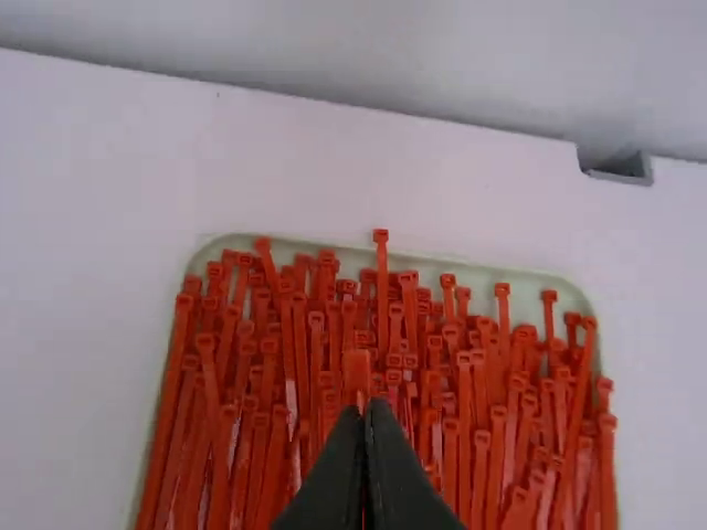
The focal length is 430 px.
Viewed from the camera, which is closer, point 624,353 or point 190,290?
point 190,290

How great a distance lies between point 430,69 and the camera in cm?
31.2

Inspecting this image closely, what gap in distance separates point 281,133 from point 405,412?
0.668ft

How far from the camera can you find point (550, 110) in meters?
0.34

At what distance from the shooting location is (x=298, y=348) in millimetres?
239

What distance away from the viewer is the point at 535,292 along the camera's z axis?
289 millimetres

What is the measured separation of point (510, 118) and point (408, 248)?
0.16m

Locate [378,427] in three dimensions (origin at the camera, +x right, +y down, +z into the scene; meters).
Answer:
(0.003, 0.028, 0.077)

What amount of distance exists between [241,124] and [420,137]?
130mm

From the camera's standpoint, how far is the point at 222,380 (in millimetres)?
229

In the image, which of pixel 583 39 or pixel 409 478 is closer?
pixel 409 478

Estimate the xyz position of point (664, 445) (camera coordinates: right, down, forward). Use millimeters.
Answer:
(194, 113, 274)

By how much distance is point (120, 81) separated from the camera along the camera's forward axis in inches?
11.58

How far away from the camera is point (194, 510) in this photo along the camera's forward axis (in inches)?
8.21

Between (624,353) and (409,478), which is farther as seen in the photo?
(624,353)

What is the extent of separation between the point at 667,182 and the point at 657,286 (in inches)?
3.86

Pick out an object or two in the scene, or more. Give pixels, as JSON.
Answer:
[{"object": "cable ties", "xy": [442, 366]}]

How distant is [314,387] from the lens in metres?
0.23
